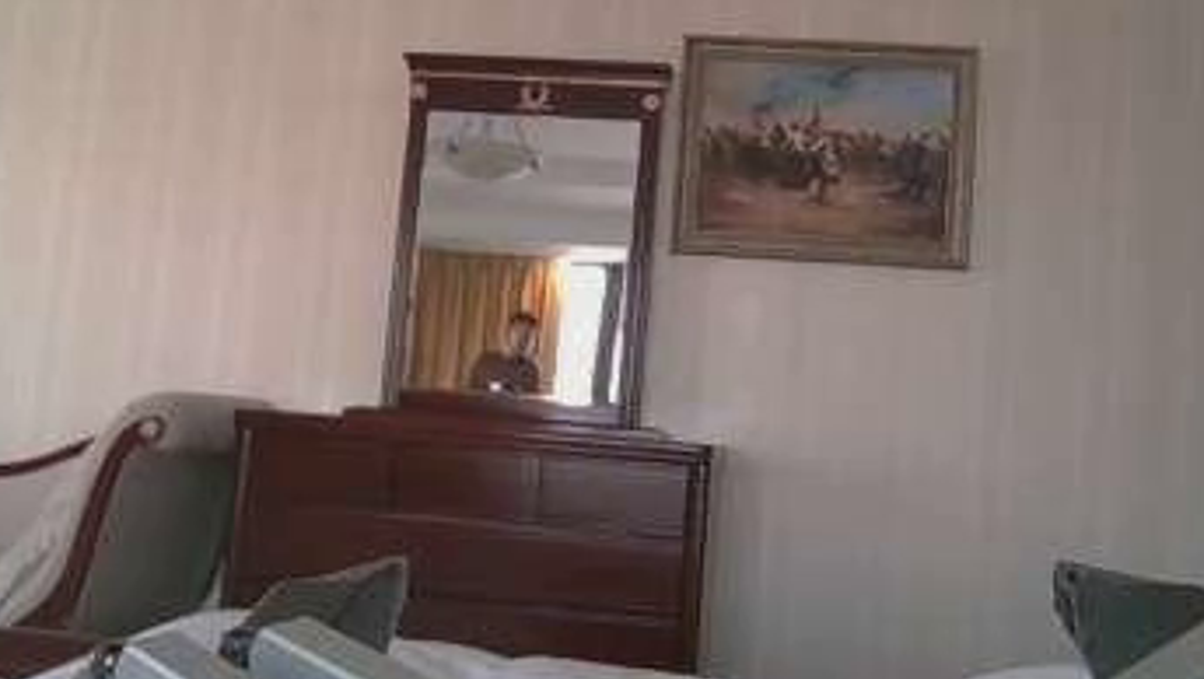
Prompt: Could you tell me the width of the framed painting near [827, 148]?
Response: 0.80 m

Prompt: Find the depth of the framed painting near [827, 148].
Response: Somewhere near 3.79 m.

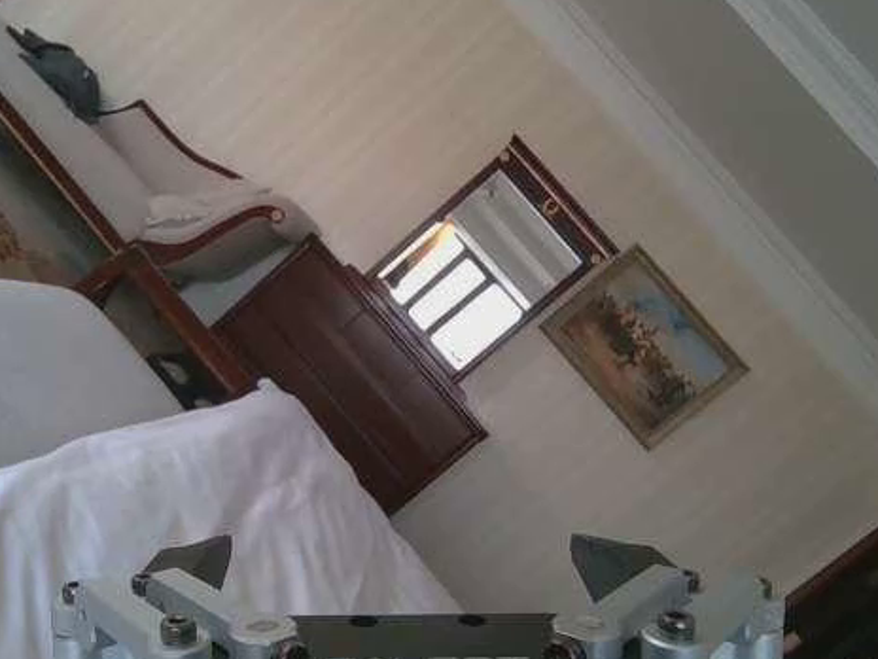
Prompt: Find the depth of the framed painting near [631, 332].
Response: Somewhere near 3.61 m.

